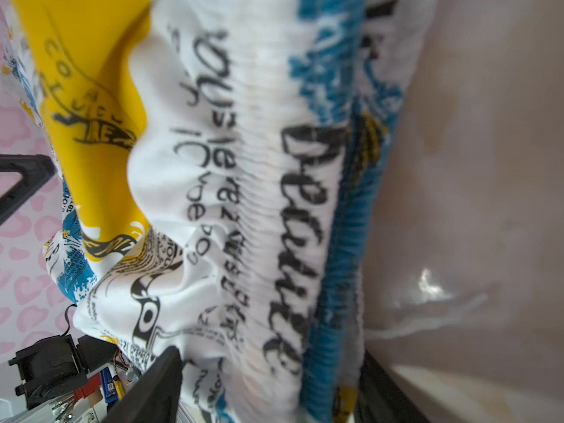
Prompt: Which has the larger distance to the camera, the spot at pixel 393,396 or the spot at pixel 241,35? Reply in plain English.
Response: It's the spot at pixel 393,396.

Prompt: camera to the spot at pixel 430,41 distance pls
Use mm. Reply in plain English.
Response: 56 millimeters.

Prompt: What is the distance between the camera and the spot at pixel 520,83? Use mm. Reply in plain English.
Response: 50 millimeters.

Prompt: Estimate the distance between the camera and the spot at pixel 207,3. Use mm. Reply in plain English.
Response: Somewhere near 48 millimeters.

Prompt: Next, the distance between the spot at pixel 168,150 and the spot at pixel 520,83. Use mm. Reply in plain English.
Response: 76 millimeters

Prompt: What distance is the spot at pixel 168,150 from the camera at? Use mm. Reply in plain English.
Response: Around 65 millimeters.

Prompt: Next, the distance between the spot at pixel 241,35 and the spot at pixel 558,379. Use mm. Reply in plain English.
Response: The distance is about 94 millimeters.

Prompt: What's the z-distance of the spot at pixel 558,379 from the camera? Use mm. Reply in plain English.
Response: The camera is 59 millimeters from the spot at pixel 558,379.

